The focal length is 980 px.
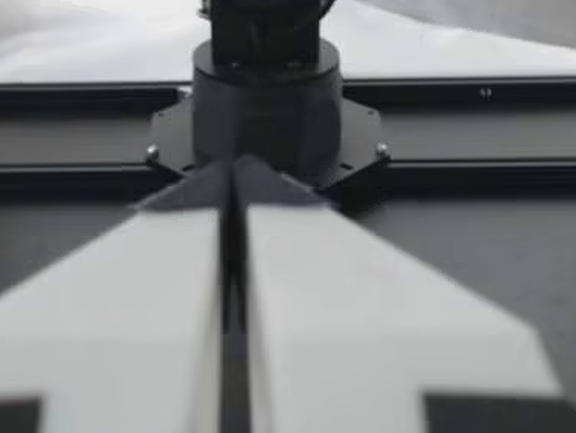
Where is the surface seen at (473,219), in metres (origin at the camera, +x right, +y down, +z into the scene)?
(0.130, 0.002, 0.702)

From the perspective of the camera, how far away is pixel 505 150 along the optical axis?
2.608ft

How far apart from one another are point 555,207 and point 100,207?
32.8 cm

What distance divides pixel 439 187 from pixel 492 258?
0.299 ft

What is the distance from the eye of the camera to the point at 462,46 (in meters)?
1.055

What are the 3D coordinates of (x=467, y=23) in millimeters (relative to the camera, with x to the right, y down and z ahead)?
(199, -215, 1108)

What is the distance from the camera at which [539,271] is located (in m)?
0.643

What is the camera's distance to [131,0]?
102.1 centimetres

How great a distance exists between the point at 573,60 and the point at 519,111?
0.194 metres

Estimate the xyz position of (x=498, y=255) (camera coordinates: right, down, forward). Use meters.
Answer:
(0.138, 0.025, 0.661)

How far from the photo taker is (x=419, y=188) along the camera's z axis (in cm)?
73.0

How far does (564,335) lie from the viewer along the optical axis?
585 millimetres

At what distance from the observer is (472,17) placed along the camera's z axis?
3.625ft

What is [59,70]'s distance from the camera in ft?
3.134

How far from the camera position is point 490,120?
0.844 m
